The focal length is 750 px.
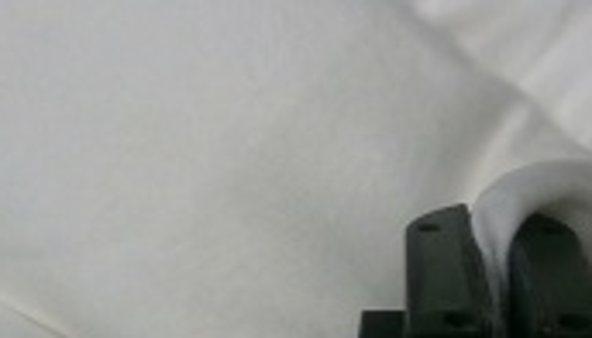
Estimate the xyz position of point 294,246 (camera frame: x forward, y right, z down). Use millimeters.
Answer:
(170, 0, 18)

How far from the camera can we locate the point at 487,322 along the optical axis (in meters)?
0.07

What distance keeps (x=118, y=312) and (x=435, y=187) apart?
0.08 metres

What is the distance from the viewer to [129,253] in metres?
0.18

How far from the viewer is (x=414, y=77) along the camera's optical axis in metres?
0.18

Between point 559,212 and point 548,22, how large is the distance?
0.276 feet

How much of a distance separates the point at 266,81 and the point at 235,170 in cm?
2.4

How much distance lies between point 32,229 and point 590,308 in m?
0.16

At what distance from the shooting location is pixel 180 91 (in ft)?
0.65

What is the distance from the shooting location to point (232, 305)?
0.17 m

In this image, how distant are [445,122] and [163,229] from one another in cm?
7.1

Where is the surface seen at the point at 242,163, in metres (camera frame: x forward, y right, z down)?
(0.183, -0.012, -0.001)

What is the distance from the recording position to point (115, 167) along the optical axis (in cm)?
19.7

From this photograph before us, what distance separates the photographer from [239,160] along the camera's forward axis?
0.18 meters

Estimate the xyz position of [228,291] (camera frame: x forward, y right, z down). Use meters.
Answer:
(0.171, -0.015, 0.028)

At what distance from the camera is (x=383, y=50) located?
18.4cm

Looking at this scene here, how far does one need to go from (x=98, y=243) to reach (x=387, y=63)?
0.271ft

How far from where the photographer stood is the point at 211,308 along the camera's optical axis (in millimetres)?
172
